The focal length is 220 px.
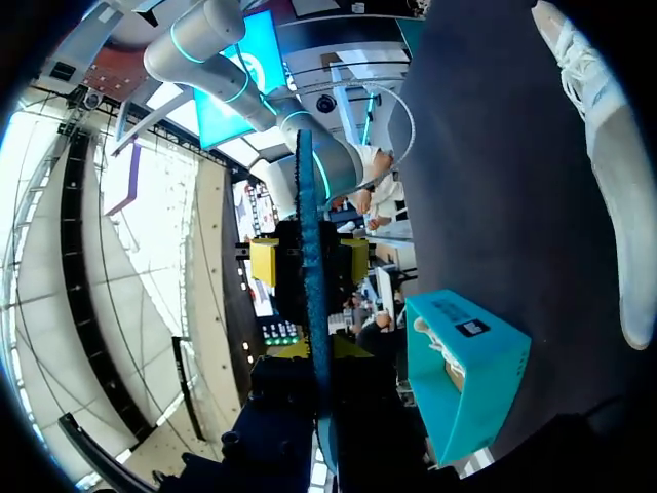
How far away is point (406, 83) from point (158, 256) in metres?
5.457

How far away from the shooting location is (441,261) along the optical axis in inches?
22.94

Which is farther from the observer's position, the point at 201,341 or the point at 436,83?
the point at 201,341

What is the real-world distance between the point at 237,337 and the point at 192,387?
2.245 m

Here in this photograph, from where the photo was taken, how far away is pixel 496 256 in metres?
0.314

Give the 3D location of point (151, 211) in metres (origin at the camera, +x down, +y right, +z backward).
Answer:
(-0.908, -3.907, -3.641)

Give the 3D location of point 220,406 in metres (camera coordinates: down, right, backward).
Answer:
(4.314, -2.954, -4.389)

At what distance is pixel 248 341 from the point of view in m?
6.345

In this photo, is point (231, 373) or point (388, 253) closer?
point (388, 253)

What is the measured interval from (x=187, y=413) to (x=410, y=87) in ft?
21.758

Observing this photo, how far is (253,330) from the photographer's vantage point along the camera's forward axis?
21.813 ft

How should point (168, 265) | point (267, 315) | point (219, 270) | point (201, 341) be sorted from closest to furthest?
point (168, 265) → point (201, 341) → point (219, 270) → point (267, 315)

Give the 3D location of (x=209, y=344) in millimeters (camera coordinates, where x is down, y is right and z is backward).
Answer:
(2502, -3126, -4869)

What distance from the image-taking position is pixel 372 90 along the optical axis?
64.51 inches

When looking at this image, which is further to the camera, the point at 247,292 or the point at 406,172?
the point at 247,292

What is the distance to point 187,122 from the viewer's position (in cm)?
247.5

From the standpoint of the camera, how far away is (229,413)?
4517 mm

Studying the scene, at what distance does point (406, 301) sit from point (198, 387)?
600.6 cm

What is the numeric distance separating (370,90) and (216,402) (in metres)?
7.180

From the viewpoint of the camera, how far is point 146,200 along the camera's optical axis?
3.438 metres

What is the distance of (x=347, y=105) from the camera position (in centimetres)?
185.3

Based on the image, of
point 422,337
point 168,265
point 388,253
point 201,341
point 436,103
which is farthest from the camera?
point 201,341

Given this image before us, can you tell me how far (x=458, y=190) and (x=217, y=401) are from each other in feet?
21.963
